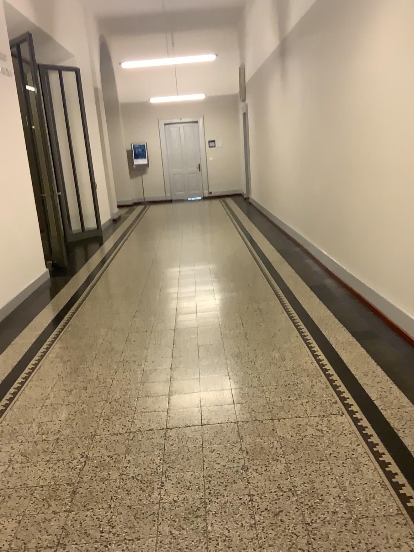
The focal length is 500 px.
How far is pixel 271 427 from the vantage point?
275 centimetres

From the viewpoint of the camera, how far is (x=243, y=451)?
8.38ft

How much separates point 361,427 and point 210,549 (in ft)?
3.59

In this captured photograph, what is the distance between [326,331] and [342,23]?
2.90m

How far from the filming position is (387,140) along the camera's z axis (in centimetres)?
381

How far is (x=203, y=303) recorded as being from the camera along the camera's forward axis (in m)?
4.99

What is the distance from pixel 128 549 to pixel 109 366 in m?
1.80

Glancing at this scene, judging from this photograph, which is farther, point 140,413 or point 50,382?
point 50,382

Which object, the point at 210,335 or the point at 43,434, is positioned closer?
the point at 43,434

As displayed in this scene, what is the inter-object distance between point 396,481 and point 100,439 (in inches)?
60.4

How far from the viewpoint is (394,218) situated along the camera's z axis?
380cm

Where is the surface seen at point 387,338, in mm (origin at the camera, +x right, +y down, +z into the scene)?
(1364, 472, 3787)

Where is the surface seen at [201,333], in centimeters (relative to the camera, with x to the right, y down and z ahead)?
(-5, 48, 420)

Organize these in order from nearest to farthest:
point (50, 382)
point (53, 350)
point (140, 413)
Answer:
1. point (140, 413)
2. point (50, 382)
3. point (53, 350)

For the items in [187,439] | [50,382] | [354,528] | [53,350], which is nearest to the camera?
[354,528]

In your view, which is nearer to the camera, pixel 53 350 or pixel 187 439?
pixel 187 439

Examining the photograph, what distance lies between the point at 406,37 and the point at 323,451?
2763 millimetres

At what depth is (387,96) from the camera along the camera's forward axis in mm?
3761

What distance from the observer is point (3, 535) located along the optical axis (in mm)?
2107

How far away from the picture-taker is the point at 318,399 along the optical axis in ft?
9.86

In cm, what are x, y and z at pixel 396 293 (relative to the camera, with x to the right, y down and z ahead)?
(148, 14, 390)

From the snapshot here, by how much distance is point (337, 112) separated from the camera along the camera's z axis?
4938 millimetres

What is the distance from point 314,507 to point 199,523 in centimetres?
49
